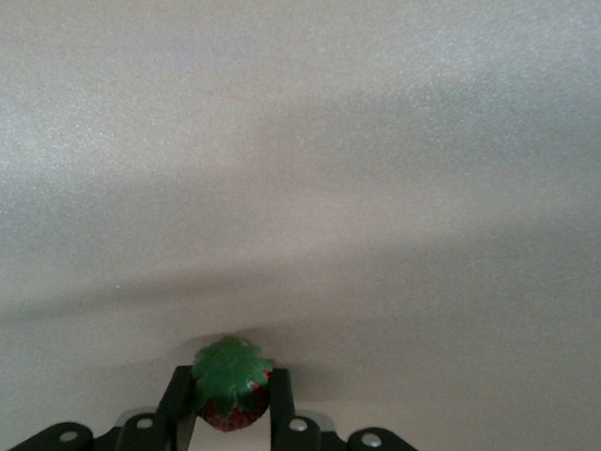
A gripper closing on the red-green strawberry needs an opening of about 2.6 cm.
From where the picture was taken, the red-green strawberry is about 14.3 cm away.
